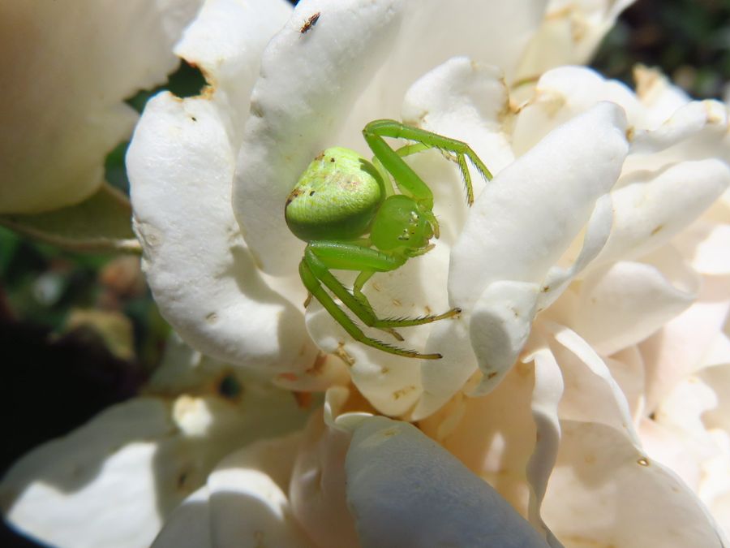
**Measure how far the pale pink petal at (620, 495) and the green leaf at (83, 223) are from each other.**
29 mm

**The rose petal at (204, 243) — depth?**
49 mm

